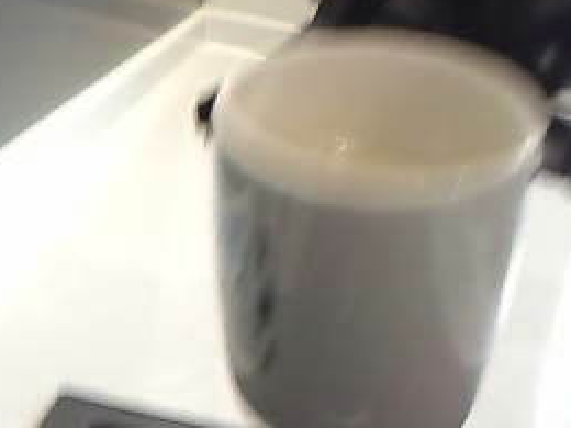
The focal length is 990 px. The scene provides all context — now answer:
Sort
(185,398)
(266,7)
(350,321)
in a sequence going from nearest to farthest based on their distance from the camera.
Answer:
(350,321) < (185,398) < (266,7)

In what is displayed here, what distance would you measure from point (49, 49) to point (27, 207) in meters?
0.128

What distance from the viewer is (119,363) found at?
0.606 m

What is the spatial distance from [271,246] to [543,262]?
2.198 feet

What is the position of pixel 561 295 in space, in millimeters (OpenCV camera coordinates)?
(220, 63, 828)

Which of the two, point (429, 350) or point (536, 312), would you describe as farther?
point (536, 312)

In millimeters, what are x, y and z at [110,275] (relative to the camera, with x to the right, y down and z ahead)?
(-125, 44, 716)

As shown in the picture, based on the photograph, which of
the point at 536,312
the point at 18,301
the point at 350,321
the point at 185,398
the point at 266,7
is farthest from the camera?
the point at 266,7

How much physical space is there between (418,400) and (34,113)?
1.851ft

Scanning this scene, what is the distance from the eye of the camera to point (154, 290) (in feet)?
2.318

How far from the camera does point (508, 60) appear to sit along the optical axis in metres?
0.337

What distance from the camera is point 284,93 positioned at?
292 mm

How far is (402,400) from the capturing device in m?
0.281

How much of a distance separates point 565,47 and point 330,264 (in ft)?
0.485

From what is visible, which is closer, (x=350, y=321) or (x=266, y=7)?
(x=350, y=321)

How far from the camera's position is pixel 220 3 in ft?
4.611

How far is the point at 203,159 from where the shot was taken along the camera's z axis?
3.263 feet

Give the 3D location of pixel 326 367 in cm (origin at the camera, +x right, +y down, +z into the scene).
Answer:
(1.1, 4.1, 27.5)

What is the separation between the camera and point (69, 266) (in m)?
0.715

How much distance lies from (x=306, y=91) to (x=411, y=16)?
0.069 metres

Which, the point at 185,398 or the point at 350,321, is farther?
the point at 185,398

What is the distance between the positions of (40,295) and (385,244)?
460 millimetres

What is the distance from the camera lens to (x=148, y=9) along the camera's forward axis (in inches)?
42.33
